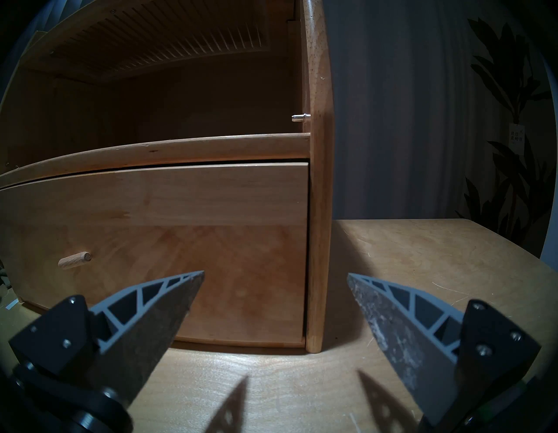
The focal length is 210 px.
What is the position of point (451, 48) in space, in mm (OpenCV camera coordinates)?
(860, -816, 774)

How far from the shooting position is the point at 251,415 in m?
0.119

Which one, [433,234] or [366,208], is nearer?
[433,234]

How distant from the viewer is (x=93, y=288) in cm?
15.6

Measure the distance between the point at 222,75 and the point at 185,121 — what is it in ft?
0.421

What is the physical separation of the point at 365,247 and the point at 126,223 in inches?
13.33

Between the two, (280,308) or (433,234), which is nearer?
(280,308)

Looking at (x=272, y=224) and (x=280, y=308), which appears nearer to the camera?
(x=272, y=224)

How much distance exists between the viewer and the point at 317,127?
4.65 inches

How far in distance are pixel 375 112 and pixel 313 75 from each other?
946mm

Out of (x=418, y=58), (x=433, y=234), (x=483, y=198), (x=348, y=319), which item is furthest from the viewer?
(x=483, y=198)

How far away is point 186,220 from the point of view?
0.438 feet

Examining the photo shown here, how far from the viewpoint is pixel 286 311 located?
0.507 feet

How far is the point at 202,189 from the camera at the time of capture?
12.7 centimetres

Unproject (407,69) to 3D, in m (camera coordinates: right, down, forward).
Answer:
(0.588, -0.649, 0.823)

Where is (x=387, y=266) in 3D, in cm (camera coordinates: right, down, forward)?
(16.0, 7.5, 29.4)

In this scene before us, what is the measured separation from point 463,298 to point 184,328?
0.305 m

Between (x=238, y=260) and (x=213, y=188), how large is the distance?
5.1 cm

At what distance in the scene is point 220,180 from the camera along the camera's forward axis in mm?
125

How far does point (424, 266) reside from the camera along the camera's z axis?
289 mm

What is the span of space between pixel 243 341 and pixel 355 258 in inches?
8.41

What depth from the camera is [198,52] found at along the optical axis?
292mm

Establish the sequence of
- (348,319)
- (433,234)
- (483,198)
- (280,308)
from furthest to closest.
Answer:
(483,198) > (433,234) > (348,319) > (280,308)
